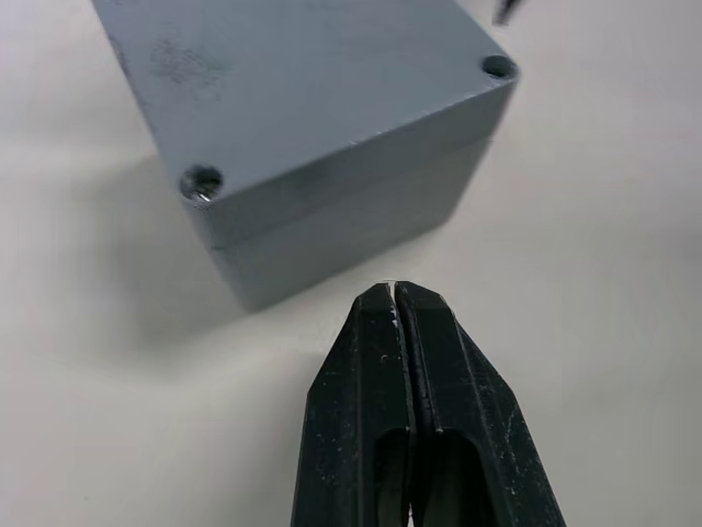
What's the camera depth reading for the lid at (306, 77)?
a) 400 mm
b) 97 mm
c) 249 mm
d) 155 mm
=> b) 97 mm
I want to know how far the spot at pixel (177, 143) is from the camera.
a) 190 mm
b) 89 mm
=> b) 89 mm
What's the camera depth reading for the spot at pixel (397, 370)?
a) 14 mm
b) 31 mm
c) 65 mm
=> c) 65 mm
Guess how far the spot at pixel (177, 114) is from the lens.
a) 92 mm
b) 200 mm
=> a) 92 mm
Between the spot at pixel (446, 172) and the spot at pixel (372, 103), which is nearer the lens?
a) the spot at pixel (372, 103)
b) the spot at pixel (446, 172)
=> a) the spot at pixel (372, 103)
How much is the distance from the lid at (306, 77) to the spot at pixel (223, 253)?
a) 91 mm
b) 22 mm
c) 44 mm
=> c) 44 mm
